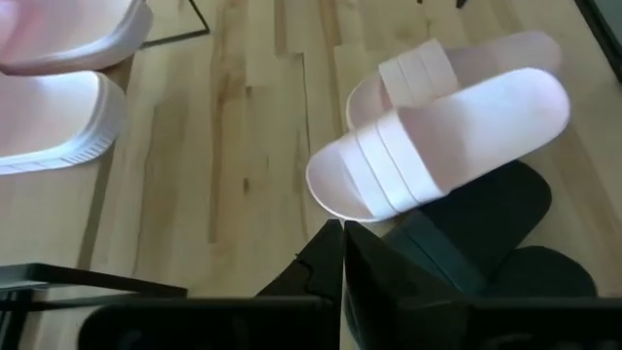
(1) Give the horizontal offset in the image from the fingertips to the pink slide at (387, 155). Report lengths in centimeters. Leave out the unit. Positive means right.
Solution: 5.8
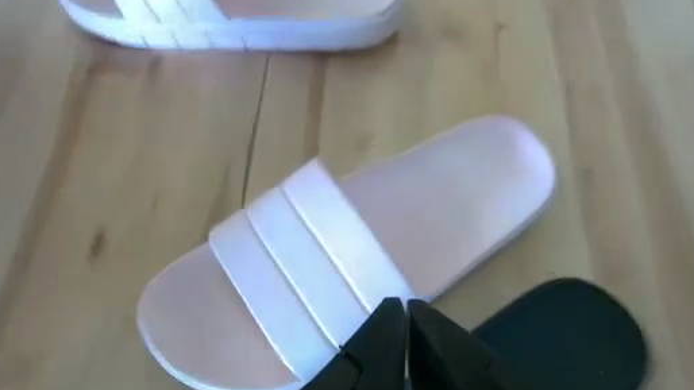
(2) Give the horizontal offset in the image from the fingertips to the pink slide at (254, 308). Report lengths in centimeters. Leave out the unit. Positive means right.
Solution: -6.6
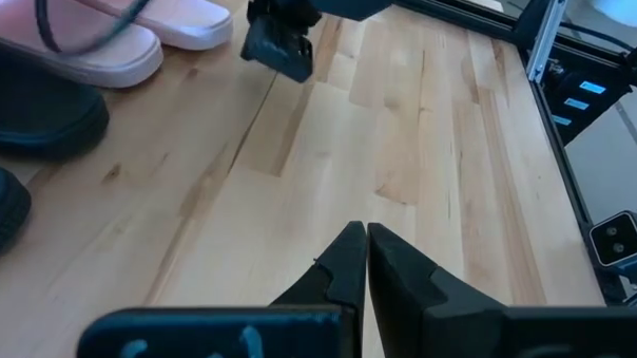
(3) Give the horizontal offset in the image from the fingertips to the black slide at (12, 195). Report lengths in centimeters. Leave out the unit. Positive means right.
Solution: -22.7
